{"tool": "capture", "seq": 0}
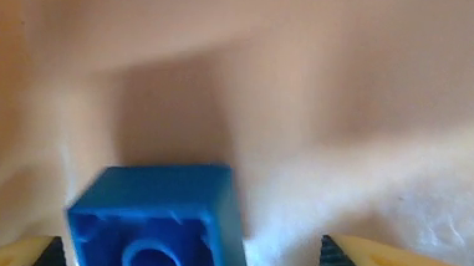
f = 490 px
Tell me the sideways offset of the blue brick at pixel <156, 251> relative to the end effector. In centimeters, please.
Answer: 0.8 centimeters to the left
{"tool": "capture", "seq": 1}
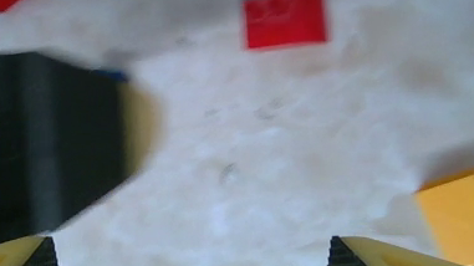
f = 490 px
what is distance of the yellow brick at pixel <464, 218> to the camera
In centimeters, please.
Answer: Approx. 22.6 centimeters
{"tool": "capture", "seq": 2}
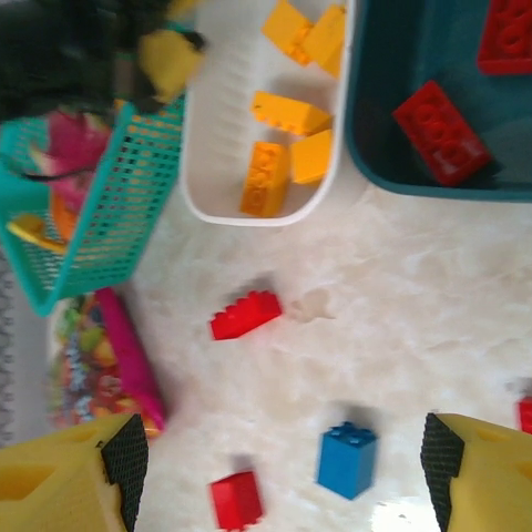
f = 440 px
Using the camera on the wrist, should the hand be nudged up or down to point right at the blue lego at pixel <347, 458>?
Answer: Down
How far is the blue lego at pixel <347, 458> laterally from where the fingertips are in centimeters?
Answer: 4.6 centimeters to the right
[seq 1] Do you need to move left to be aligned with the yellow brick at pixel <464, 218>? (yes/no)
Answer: No
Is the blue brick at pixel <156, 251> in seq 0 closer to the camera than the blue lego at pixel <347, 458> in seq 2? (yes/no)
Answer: Yes
